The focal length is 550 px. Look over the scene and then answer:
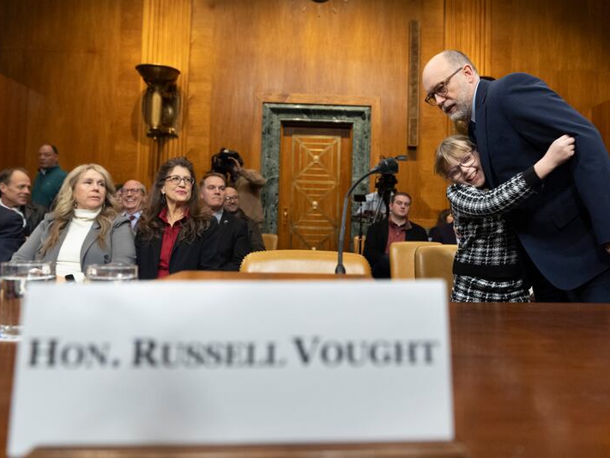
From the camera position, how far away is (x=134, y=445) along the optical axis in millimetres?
289

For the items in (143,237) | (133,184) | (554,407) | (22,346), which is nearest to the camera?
(22,346)

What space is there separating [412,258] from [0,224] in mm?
2315

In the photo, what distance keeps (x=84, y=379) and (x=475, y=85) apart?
189cm

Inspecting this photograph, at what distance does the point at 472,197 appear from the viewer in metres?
1.83

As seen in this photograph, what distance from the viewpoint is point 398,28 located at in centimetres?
689

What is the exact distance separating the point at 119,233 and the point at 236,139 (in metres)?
4.15

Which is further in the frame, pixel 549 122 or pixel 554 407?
pixel 549 122

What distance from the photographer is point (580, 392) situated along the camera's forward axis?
0.55 meters

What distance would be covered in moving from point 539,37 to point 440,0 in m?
1.35

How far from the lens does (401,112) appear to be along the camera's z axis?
688 cm

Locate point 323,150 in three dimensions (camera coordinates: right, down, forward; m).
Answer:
(0.23, -1.00, 7.08)

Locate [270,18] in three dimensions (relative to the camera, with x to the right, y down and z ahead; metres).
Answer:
(-0.43, -2.63, 6.92)

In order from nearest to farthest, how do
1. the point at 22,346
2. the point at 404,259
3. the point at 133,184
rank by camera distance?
the point at 22,346
the point at 404,259
the point at 133,184

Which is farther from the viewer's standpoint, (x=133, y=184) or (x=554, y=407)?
(x=133, y=184)

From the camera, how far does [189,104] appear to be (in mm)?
6831

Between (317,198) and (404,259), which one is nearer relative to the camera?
(404,259)

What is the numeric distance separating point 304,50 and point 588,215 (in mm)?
5768

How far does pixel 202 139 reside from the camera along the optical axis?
6830 mm

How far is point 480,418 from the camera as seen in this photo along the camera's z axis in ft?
1.53

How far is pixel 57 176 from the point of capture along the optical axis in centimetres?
620

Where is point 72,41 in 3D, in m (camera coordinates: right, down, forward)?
(-2.87, -2.31, 6.90)

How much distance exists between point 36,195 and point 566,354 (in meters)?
6.43
